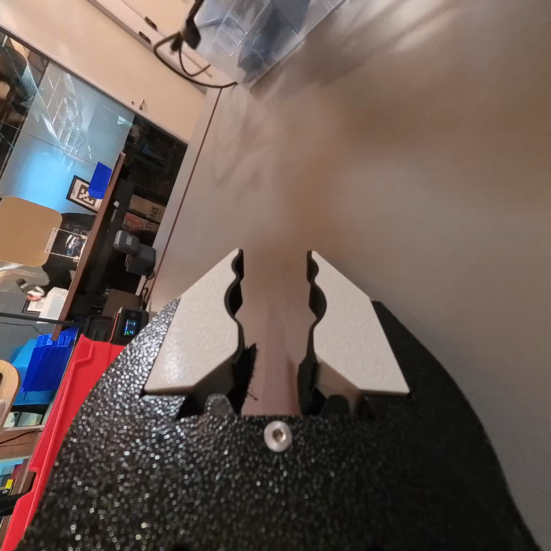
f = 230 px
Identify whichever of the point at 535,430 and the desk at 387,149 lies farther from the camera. the desk at 387,149
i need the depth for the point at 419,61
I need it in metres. 0.143 m
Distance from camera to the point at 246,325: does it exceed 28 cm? no
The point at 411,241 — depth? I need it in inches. 4.5 in
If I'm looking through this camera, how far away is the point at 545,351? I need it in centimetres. 7.4 cm
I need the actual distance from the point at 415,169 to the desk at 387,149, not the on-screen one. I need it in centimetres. 2.8 cm
